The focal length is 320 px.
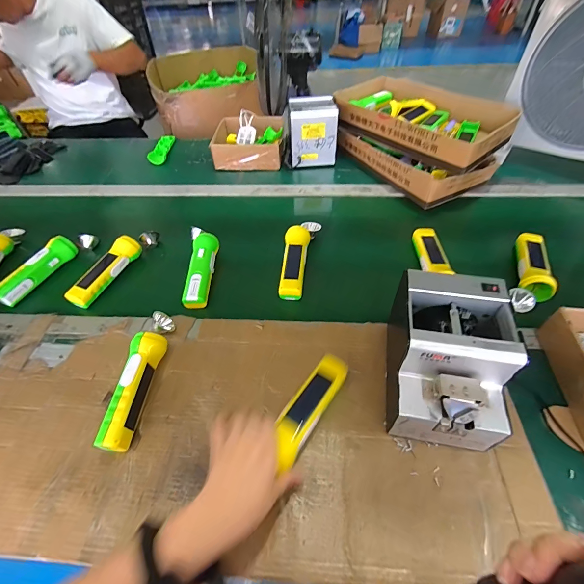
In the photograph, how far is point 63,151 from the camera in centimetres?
104.6

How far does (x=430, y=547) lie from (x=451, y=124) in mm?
878

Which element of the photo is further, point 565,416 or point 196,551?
point 565,416

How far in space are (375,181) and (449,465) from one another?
671 millimetres

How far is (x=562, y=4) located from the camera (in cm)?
66.8

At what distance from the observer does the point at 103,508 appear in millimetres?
389

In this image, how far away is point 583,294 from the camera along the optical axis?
856 millimetres

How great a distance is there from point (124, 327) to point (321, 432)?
38.6 cm

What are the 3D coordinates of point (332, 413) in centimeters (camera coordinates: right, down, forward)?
(5.9, 17.5, 45.4)

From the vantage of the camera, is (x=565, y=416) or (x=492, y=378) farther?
(x=565, y=416)

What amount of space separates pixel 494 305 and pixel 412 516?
0.28 metres

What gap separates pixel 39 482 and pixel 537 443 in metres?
0.66

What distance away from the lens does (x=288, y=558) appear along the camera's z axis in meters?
0.35

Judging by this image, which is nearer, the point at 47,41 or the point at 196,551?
the point at 196,551

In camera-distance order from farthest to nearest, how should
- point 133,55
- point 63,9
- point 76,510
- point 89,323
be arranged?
point 133,55 > point 63,9 > point 89,323 > point 76,510

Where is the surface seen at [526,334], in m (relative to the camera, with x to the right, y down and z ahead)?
(0.391, 0.071, 0.525)

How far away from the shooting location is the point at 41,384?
495 millimetres

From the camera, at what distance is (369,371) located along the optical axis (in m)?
0.49

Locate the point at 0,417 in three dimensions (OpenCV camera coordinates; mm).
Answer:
(-427, 184, 462)

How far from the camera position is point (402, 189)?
2.630 ft

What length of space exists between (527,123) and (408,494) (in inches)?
35.90

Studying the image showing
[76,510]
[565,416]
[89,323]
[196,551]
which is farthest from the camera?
[89,323]

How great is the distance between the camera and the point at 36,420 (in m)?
0.46
